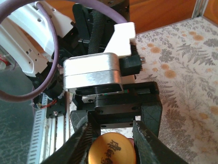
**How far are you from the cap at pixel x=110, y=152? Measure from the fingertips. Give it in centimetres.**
~2.0 centimetres.

